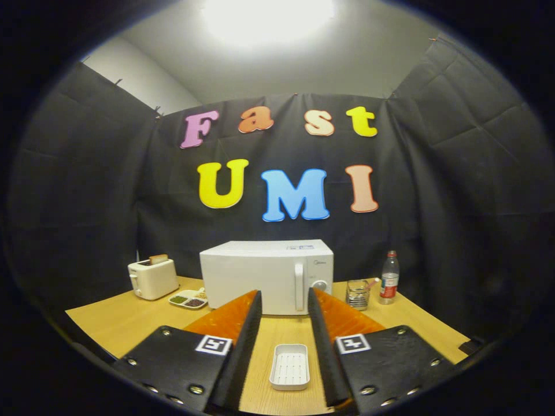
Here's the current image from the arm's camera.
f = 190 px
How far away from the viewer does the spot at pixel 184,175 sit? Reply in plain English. Looks like 1045 mm.
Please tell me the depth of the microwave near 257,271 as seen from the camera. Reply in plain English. I'd estimate 484 mm.
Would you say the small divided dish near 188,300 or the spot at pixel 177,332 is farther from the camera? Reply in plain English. The small divided dish near 188,300, by depth.
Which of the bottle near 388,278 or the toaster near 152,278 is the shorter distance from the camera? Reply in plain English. Pretty sure it's the bottle.
